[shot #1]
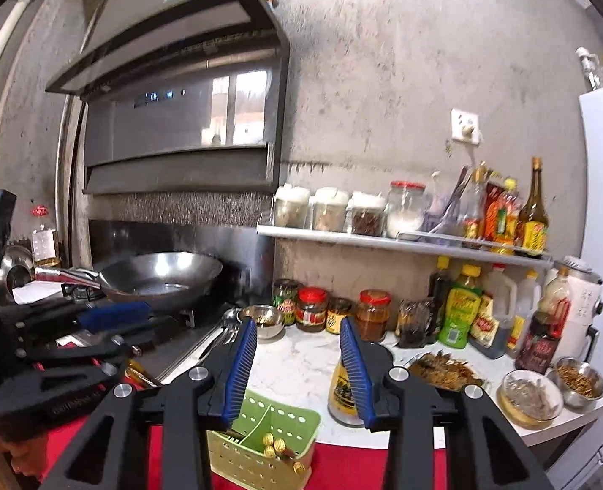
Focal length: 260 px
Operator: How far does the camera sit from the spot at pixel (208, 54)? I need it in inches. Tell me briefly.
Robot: 22.6 inches from the camera.
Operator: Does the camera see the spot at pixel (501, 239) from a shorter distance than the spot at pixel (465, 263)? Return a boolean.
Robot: True
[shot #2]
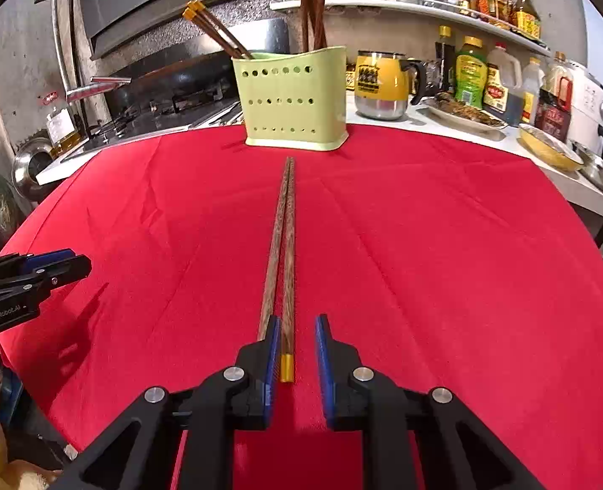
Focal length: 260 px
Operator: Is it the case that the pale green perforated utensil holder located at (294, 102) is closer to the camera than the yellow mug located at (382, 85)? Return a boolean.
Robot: True
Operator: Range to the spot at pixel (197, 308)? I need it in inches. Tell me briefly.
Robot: 6.2 inches from the camera.
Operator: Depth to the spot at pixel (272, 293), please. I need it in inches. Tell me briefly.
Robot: It's 6.2 inches away.
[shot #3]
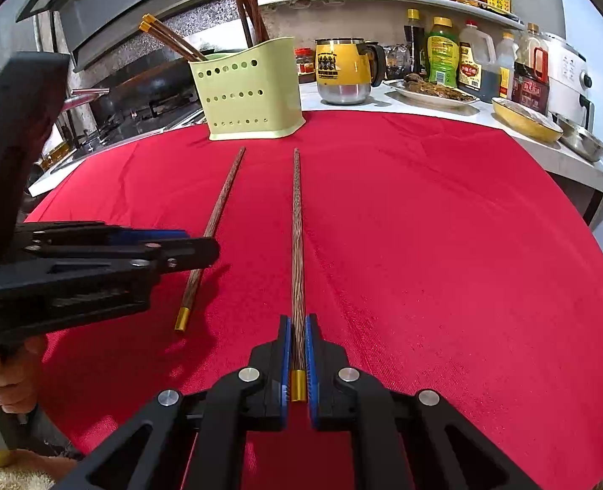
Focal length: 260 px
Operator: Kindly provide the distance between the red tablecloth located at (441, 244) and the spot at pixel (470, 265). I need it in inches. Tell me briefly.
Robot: 1.0 inches or so.
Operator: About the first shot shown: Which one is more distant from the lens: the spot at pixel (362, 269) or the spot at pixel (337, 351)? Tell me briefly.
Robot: the spot at pixel (362, 269)
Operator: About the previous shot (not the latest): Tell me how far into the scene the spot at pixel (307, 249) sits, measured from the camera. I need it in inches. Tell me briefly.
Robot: Somewhere near 7.5 inches.
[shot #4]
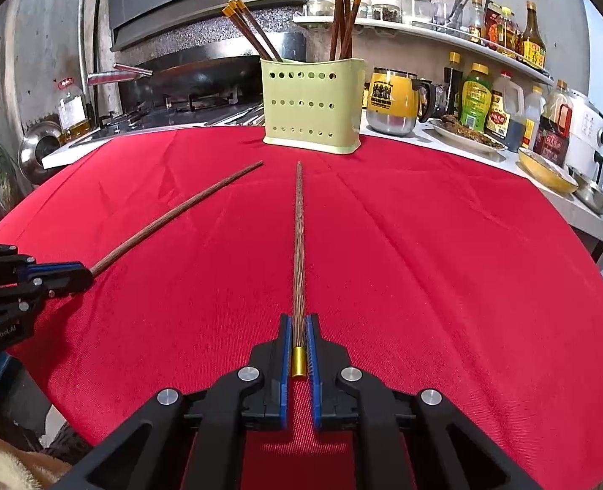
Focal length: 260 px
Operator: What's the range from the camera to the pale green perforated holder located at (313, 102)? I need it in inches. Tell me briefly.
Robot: Maybe 12.1 inches.
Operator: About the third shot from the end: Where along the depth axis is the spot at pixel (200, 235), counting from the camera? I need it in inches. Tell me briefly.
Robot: About 8.3 inches.
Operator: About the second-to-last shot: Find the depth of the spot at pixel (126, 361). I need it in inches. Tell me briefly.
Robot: I'd estimate 4.8 inches.
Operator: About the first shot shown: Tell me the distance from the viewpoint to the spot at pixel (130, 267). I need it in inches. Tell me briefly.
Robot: 26.7 inches.
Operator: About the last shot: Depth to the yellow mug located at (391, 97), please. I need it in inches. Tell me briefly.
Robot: I'd say 15.9 inches.
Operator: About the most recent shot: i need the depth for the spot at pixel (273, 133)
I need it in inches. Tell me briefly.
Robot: It's roughly 14.2 inches from the lens.
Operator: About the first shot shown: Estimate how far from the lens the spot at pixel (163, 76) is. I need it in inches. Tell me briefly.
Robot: I'd say 25.2 inches.
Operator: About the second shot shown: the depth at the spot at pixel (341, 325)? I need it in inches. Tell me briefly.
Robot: Roughly 5.6 inches.
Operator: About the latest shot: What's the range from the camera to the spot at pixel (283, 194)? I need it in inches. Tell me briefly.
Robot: 9.5 inches or so.
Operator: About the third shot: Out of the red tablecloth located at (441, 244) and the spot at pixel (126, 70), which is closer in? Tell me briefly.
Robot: That would be the red tablecloth located at (441, 244).
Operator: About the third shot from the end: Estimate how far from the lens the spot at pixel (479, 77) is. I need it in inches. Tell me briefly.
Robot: Roughly 19.4 inches from the viewpoint.
